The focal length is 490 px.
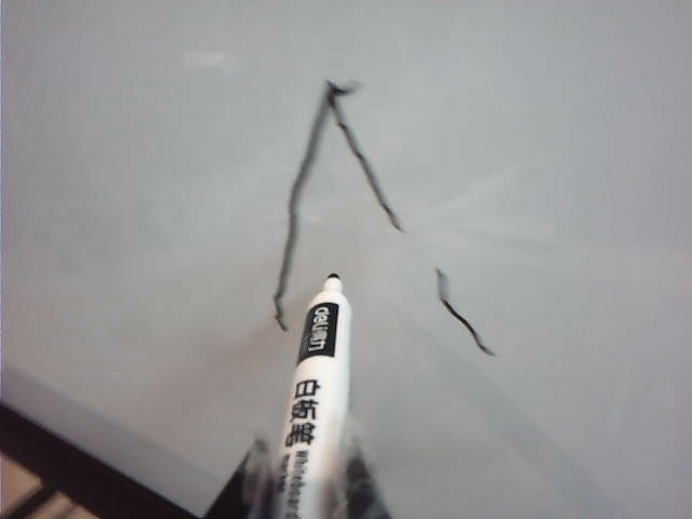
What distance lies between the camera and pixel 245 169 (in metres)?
0.203

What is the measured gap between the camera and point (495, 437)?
7.83 inches

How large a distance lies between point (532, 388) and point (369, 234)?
0.083 meters

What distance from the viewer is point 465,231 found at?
0.553ft

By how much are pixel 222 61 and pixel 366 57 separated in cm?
6.0

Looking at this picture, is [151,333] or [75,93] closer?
[75,93]

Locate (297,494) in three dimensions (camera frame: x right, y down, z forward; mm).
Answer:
(-11, 46, 96)

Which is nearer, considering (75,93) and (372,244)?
(372,244)

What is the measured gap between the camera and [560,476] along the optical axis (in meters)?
0.191

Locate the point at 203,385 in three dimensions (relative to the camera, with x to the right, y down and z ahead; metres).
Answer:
(-0.088, 0.076, 0.292)

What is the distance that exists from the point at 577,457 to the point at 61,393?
391 mm

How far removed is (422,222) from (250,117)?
7.8cm

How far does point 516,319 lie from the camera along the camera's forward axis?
17.4 centimetres

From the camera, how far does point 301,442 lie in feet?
0.354

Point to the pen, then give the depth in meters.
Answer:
[314,388], 0.123 meters

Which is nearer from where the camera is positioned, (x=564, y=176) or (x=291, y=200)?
(x=564, y=176)

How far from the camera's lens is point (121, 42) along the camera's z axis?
206mm

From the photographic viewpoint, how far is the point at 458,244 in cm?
17.2
